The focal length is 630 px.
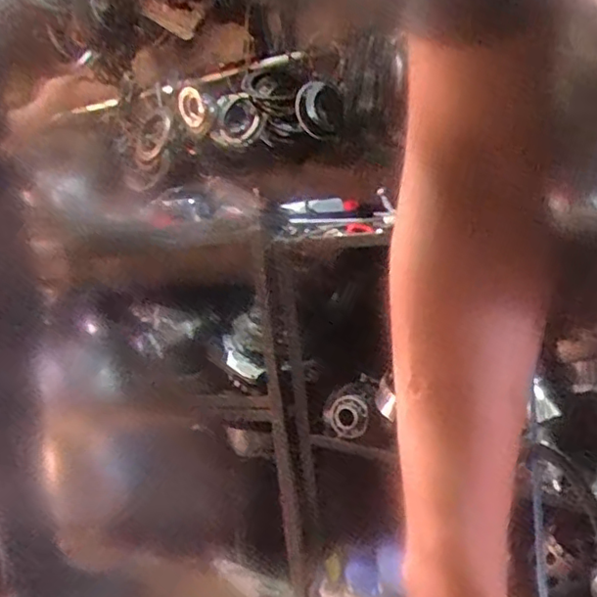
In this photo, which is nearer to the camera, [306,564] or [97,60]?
[306,564]

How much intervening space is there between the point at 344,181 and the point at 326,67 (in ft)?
1.114

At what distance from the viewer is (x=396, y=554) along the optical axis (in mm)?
1460

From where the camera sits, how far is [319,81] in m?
1.852

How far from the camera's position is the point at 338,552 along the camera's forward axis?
4.817ft

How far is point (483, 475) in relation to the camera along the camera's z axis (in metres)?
0.341

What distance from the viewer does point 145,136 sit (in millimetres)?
2079

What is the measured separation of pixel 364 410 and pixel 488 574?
105.1 cm

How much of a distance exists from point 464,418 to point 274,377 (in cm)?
112.5

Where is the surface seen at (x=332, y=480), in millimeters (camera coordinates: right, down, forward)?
(78, 421, 1469)

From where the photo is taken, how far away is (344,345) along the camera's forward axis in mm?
1564

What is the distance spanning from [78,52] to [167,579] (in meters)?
1.734

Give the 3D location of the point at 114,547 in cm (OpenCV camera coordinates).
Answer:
(-46.3, 62.5, 159.1)

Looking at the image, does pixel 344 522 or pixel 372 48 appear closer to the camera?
pixel 344 522

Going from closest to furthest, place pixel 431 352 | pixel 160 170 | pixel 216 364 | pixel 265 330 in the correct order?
pixel 431 352 < pixel 265 330 < pixel 216 364 < pixel 160 170

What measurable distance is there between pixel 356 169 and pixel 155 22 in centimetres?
98.6

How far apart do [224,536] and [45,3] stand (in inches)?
73.26

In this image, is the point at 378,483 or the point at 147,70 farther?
the point at 147,70

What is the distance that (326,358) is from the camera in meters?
1.497

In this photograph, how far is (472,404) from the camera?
1.133ft

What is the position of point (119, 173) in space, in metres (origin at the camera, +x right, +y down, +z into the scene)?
(-0.668, -0.467, 2.372)

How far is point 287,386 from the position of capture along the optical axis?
142.8 cm

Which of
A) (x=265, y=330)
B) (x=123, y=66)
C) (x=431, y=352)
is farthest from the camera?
(x=123, y=66)
